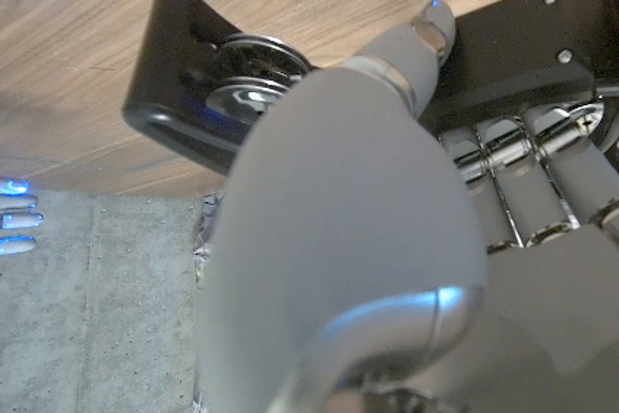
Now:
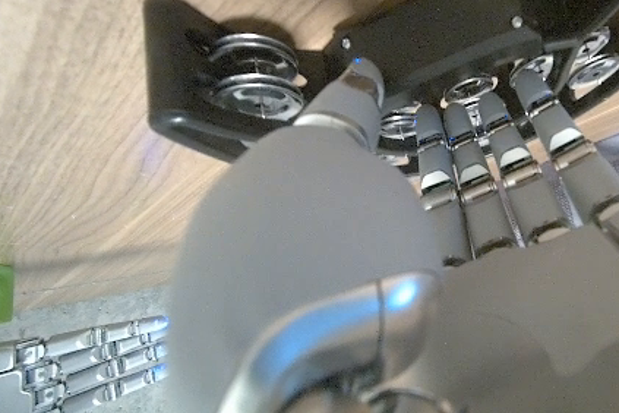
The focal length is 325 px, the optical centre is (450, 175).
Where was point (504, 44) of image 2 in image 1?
moved
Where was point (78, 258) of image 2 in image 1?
out of view
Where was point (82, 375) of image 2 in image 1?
out of view
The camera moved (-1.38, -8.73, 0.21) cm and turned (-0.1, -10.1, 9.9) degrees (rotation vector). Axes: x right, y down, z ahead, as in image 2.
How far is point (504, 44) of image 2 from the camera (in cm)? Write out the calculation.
Match in image 1: it moved, so can't triangulate
Depth ≈ 12.2 cm
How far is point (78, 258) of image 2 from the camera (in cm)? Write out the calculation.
Match in image 1: out of view, so can't triangulate
Depth ≈ 39.8 cm
